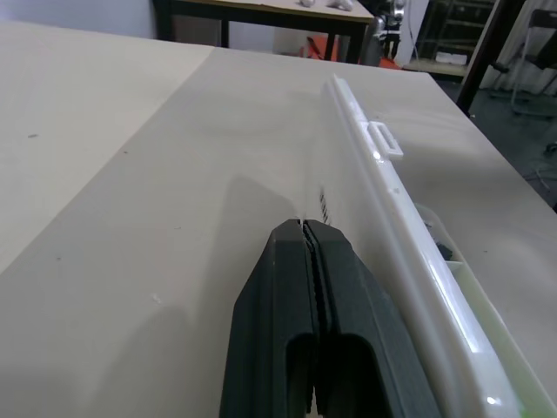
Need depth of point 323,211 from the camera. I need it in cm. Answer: 17.2 cm
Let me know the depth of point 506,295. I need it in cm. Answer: 20.2 cm
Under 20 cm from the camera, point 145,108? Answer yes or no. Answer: no
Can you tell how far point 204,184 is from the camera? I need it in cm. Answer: 26.6 cm
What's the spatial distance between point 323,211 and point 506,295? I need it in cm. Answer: 12.9 cm
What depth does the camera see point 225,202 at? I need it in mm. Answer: 249 mm
